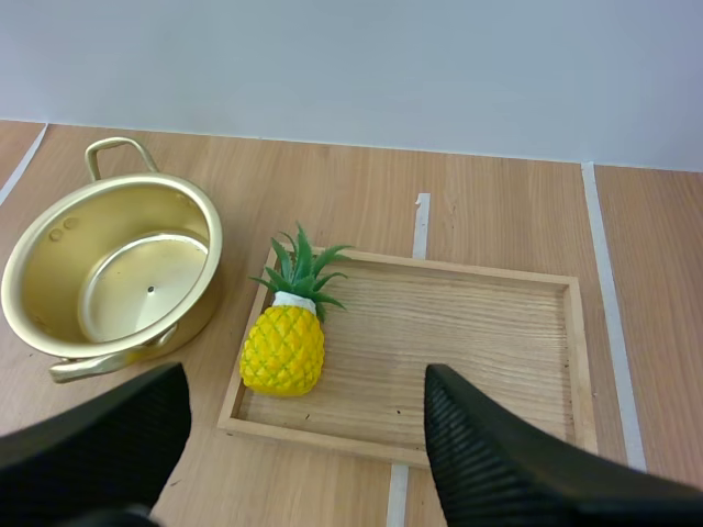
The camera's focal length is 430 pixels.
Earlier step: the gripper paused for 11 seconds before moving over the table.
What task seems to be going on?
Moving a pineapple between tray and pot
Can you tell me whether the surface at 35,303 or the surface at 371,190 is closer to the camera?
The surface at 35,303.
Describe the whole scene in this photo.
A wood-grain surface marked with strips of pale tape holds a gold-coloured pot with two handles and a shallow wooden tray. A toy-like yellow pineapple with green leaves rests at the left side of the tray. Two black gripper fingers reach in from the bottom, and a plain pale surface fills the top.
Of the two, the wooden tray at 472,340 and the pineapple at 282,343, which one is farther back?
The wooden tray.
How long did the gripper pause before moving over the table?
11 seconds
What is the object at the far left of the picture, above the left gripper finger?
It is a shiny gold-coloured pot with two handles.
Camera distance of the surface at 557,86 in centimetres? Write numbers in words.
Thirty-seven centimetres.
